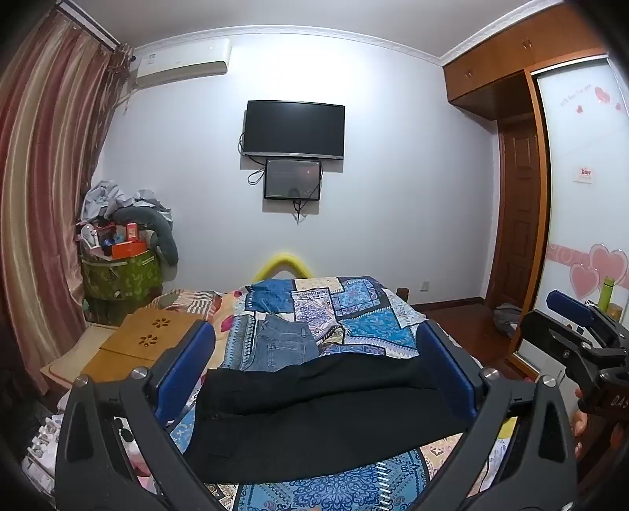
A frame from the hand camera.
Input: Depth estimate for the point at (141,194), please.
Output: 1379 mm
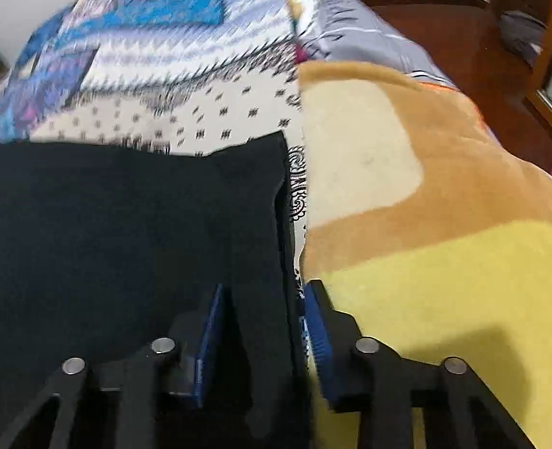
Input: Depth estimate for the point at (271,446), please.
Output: 94 mm
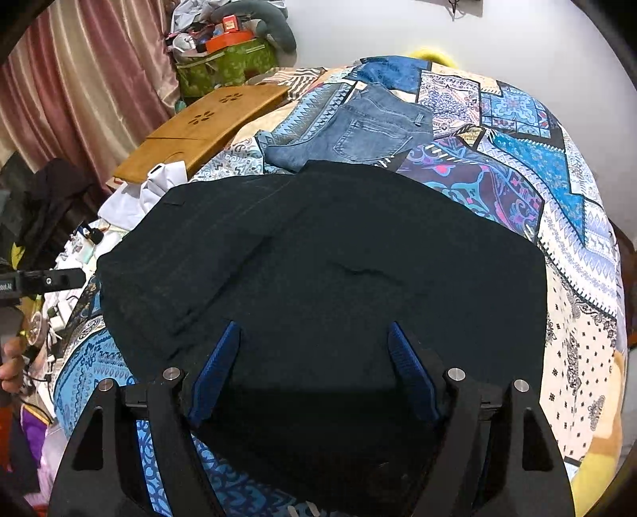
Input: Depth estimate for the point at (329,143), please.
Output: 383 mm
